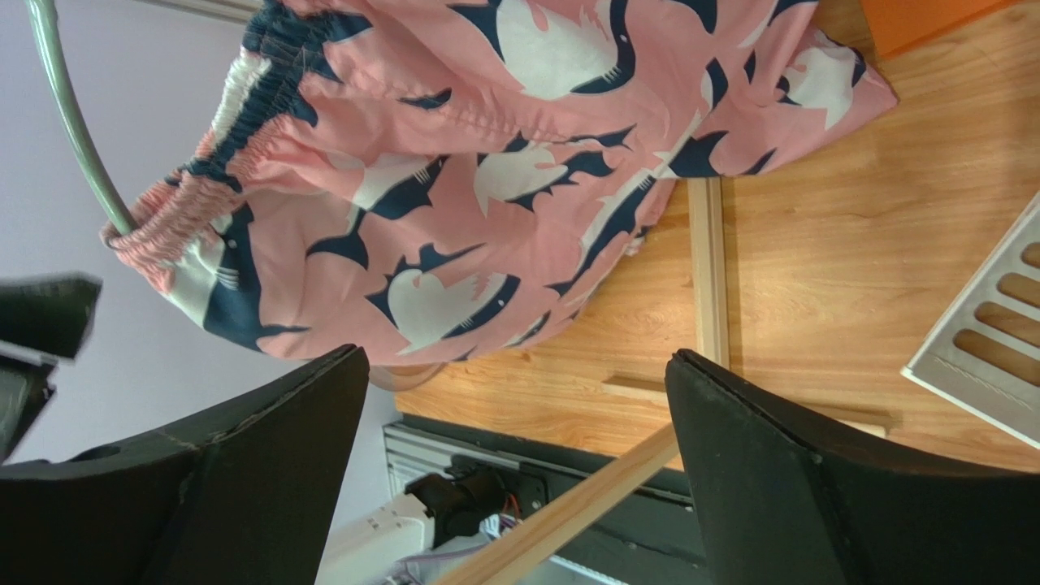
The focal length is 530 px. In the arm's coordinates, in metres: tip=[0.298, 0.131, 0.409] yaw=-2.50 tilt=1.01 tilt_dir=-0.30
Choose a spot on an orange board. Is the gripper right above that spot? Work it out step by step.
Orange board: pixel (907, 23)
Where the gripper would land: (845, 264)
Error right in the picture: about 0.031 m
Error up in the picture: about 0.179 m
Picture right, in the arm's axes = (cos(yaw), sin(yaw)) = (cos(-2.50), sin(-2.50)) = (-0.801, -0.598)
Picture up, in the arm's axes = (-sin(yaw), cos(yaw)) = (0.598, -0.801)
Move = error right * picture right + error up * picture up = 0.031 * (-0.801, -0.598) + 0.179 * (0.598, -0.801) = (0.082, -0.162) m
New position = tip + move = (0.298, 0.131) + (0.082, -0.162) = (0.380, -0.031) m
Length of the move = sqrt(0.082^2 + (-0.162)^2) = 0.182 m
Lined up (within 0.02 m)? 0.182 >= 0.02, so no
